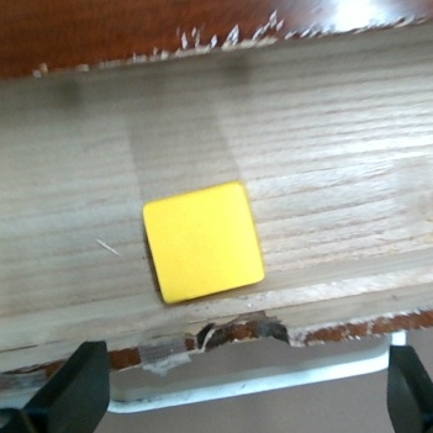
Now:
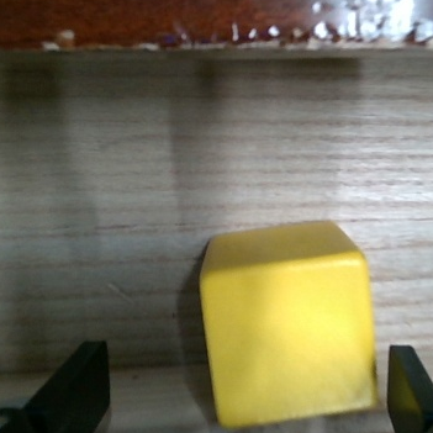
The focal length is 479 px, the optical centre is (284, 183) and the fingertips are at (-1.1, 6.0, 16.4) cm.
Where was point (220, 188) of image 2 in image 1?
[164, 167]
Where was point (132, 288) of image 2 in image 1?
[113, 241]
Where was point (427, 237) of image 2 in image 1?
[311, 184]
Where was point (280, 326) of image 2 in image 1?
[194, 232]
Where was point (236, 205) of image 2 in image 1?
[176, 177]
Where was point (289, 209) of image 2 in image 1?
[212, 175]
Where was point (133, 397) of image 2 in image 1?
[117, 306]
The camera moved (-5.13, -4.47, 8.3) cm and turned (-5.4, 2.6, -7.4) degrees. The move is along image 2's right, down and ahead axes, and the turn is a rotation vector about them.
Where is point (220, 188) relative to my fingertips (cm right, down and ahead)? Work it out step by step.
In image 1: (164, 167)
Lens distortion: small
With the camera's turn undone = (164, 167) rotated by (5.4, -2.6, 7.4) degrees = (146, 104)
Shift in y = 104 - 188 = -84 px
Pixels from centre = 104 - 183 = -79 px
Depth = (focal length * move down - pixels from centre * move ahead) / shift = (479 * (-4.47) - (-79) * 8.3) / (-84) = (-2141.13 - (-655.7)) / (-84) = -1485.43 / (-84) = 17.7 cm
Right of the camera = (x - centre x) * depth / focal length = (220 - 284) * 17.7 / 479 = -2.4 cm
Down from the camera = (y - centre y) * depth / focal length = (188 - 183) * 17.7 / 479 = 0.2 cm
From the fingertips = (right, down, depth) - fingertips = (-2.4, 0.2, 17.7) - (-1.1, 6.0, 16.4) = (-1.3, -5.8, 1.3) cm
Would closing now pinch that exact spot? no
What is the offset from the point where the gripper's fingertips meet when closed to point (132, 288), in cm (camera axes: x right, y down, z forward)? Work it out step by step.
In image 1: (113, 241)
Lens distortion: small
With the camera's turn undone = (113, 241) rotated by (5.4, -2.6, 7.4) degrees = (86, 172)
Shift in y = 172 - 288 = -116 px
Pixels from centre = 172 - 183 = -11 px
Depth = (focal length * move down - pixels from centre * move ahead) / shift = (479 * (-4.47) - (-11) * 8.3) / (-116) = (-2141.13 - (-91.3)) / (-116) = -2049.83 / (-116) = 17.7 cm
Right of the camera = (x - centre x) * depth / focal length = (132 - 284) * 17.7 / 479 = -5.6 cm
Down from the camera = (y - centre y) * depth / focal length = (288 - 183) * 17.7 / 479 = 3.9 cm
From the fingertips = (right, down, depth) - fingertips = (-5.6, 3.9, 17.7) - (-1.1, 6.0, 16.4) = (-4.5, -2.1, 1.3) cm
Would closing now pinch that exact spot? no
